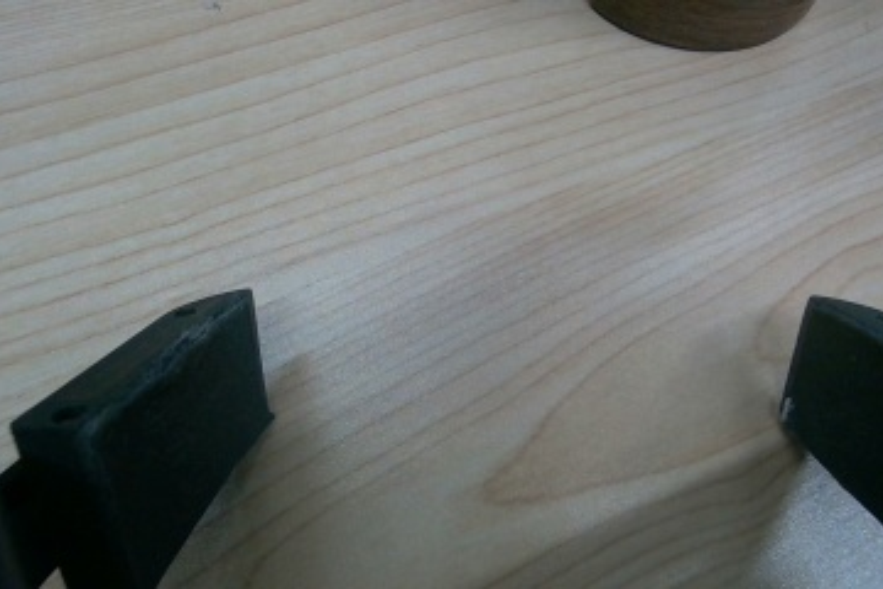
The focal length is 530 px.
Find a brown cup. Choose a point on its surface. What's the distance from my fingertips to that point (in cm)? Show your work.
Where the fingertips would meet: at (518, 330), depth ~ 11.4 cm
Brown cup: at (702, 25), depth ~ 12.7 cm
Forward = object depth - fingertip depth = 12.7 - 11.4 = 1.3 cm
Right of the fingertips ~ 4.5 cm
Down from the fingertips ~ -7.2 cm
Distance = sqrt(forward**2 + right**2 + down**2) = sqrt(1.3**2 + 4.5**2 + (-7.2)**2) = 8.6 cm
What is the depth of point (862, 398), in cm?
7.1
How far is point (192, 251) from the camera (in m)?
0.11
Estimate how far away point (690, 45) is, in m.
0.13
